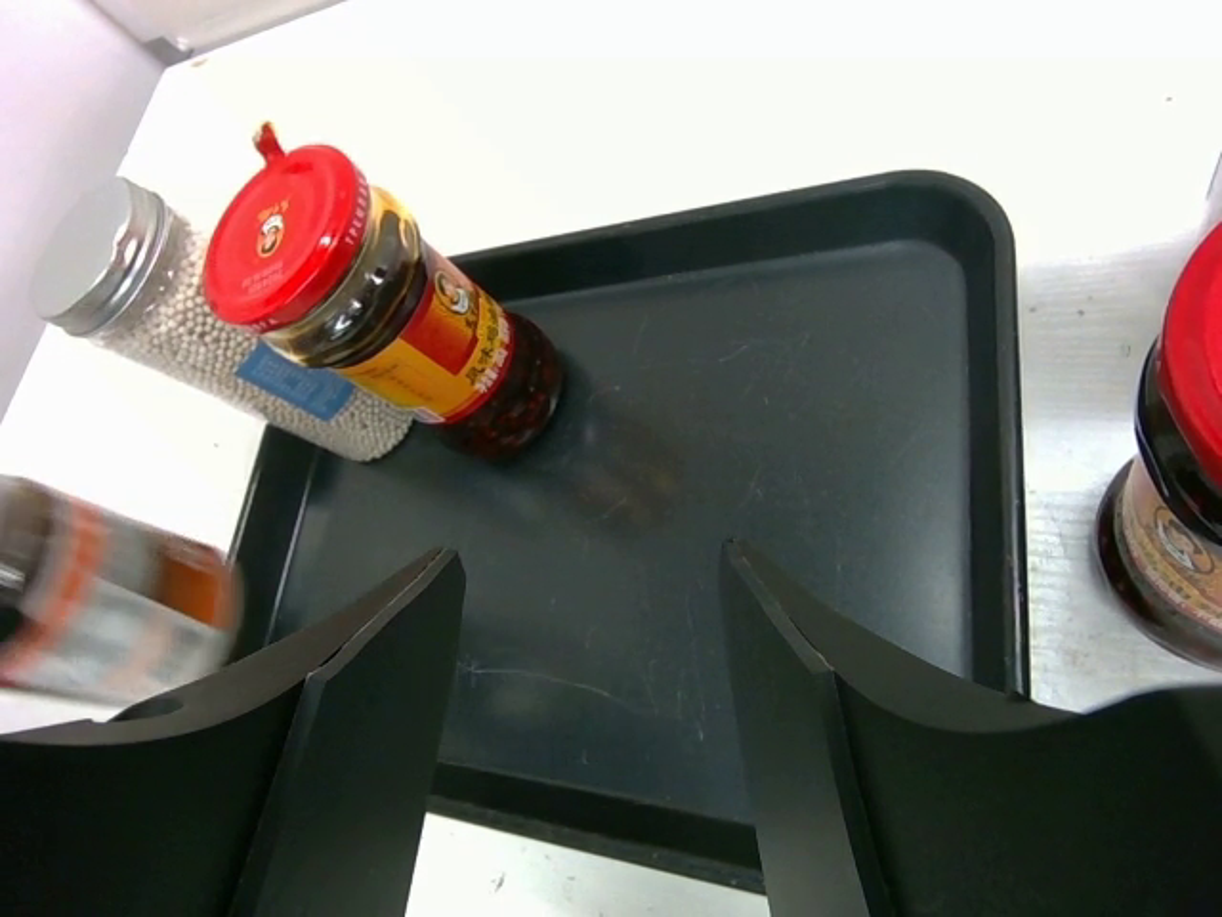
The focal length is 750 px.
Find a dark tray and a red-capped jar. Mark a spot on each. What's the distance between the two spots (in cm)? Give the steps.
Dark tray: pixel (795, 362), depth: about 28.8 cm
Red-capped jar: pixel (1156, 591), depth: about 17.7 cm
Offset in the image plane: about 9.2 cm
Depth offset = 28.8 - 17.7 = 11.1 cm
Total distance = sqrt(offset in the image plane^2 + depth offset^2) = sqrt(9.2^2 + 11.1^2) = 14.4 cm
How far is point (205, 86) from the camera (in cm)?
61.9
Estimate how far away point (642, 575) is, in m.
0.29
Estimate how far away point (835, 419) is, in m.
0.27
